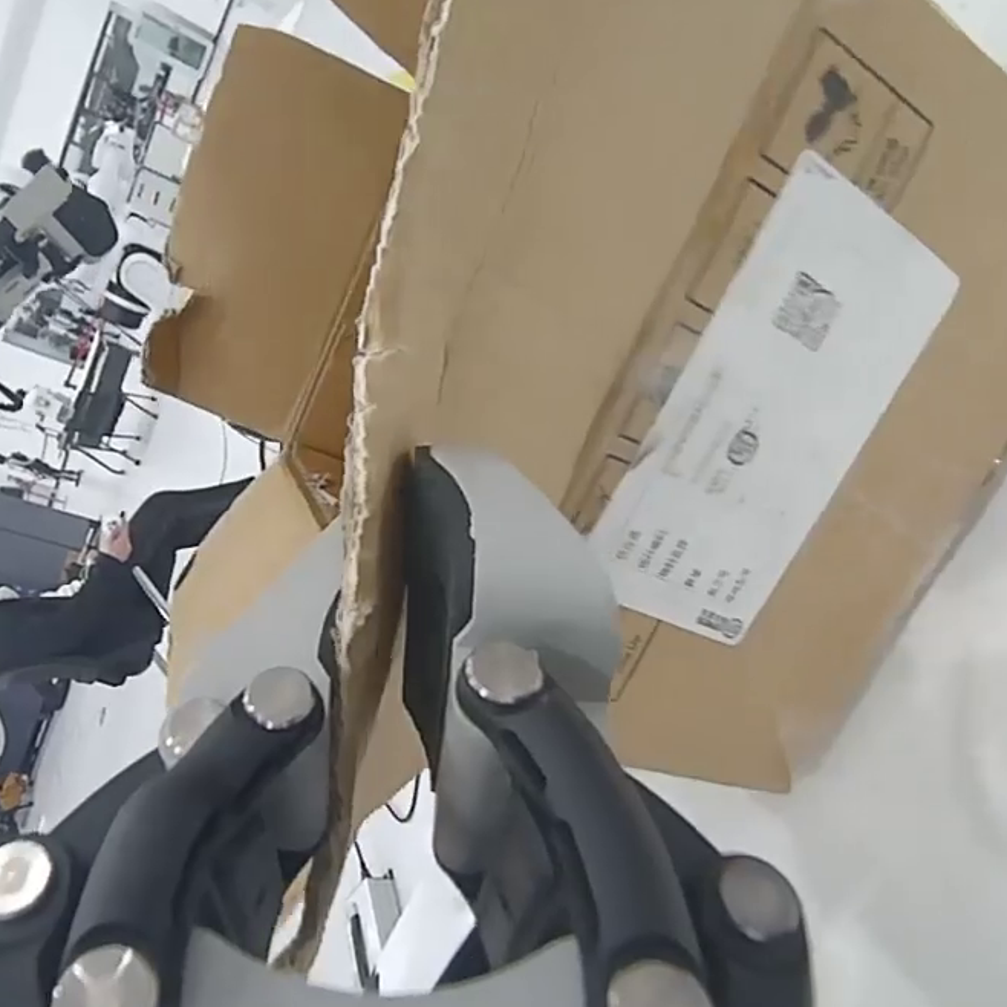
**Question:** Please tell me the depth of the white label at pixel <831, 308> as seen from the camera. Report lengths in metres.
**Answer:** 0.219 m or so.

